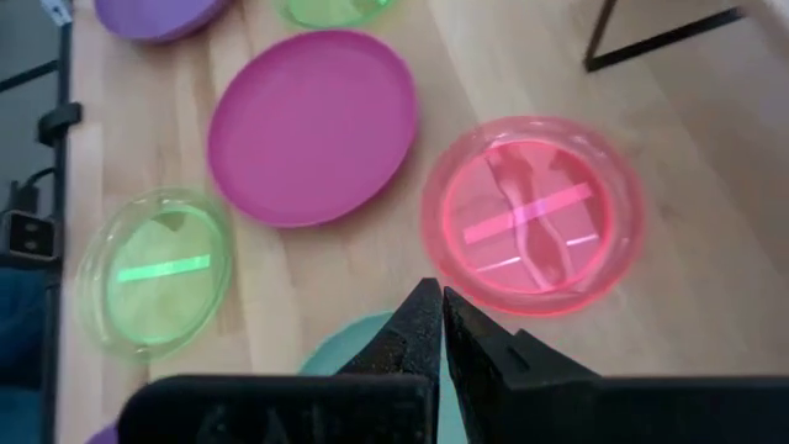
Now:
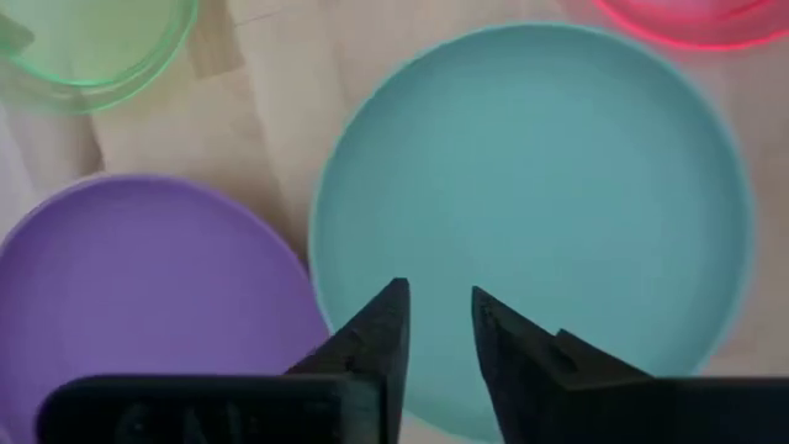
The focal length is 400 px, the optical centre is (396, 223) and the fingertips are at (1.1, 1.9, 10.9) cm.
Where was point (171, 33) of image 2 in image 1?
[206, 308]
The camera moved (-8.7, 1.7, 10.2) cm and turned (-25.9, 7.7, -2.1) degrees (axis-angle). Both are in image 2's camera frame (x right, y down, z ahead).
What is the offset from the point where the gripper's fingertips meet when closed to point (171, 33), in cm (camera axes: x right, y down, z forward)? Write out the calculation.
Match in image 1: (206, 308)
Lens distortion: small
Corrected for the turn = (206, 308) rotated by (25.9, -7.7, 2.1) degrees = (132, 114)
Disparity in y = 114 - 33 = 81 px
Pixels from centre = 114 - 223 = -109 px
Depth = (focal length · move down - pixels from centre · move ahead) / disparity = (400 · 1.7 - (-109) · 10.2) / 81 = (680 - (-1111.8)) / 81 = 1791.8 / 81 = 22.1 cm
Right of the camera ≈ -12.6 cm
Down from the camera ≈ -10.6 cm
Offset = (right, down, depth) - fingertips = (-12.6, -10.6, 22.1) - (1.1, 1.9, 10.9) = (-13.7, -12.5, 11.2) cm
If I closed now, would that point be between the fingertips? no
